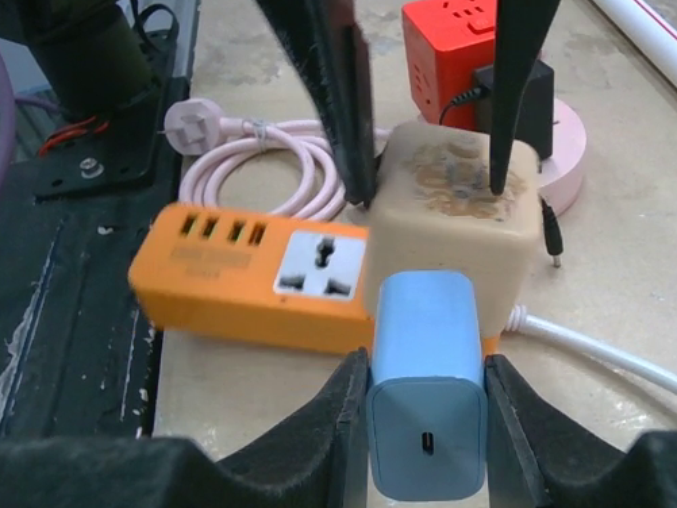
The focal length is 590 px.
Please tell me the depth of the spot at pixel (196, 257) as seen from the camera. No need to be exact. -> The spot at pixel (196, 257) has a depth from the camera of 0.27 metres.
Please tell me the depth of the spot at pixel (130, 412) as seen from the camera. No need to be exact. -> The spot at pixel (130, 412) has a depth from the camera of 0.28 metres.
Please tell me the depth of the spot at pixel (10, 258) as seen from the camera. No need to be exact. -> The spot at pixel (10, 258) has a depth from the camera of 0.36 metres.
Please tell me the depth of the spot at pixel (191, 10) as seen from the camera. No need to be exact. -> The spot at pixel (191, 10) has a depth from the camera of 0.55 metres.
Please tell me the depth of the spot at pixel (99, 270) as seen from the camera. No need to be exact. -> The spot at pixel (99, 270) has a depth from the camera of 0.34 metres.
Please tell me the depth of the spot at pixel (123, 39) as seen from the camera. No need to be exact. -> The spot at pixel (123, 39) has a depth from the camera of 0.41 metres.
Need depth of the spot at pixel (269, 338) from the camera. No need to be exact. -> Judging by eye, the spot at pixel (269, 338) is 0.27 metres from the camera.
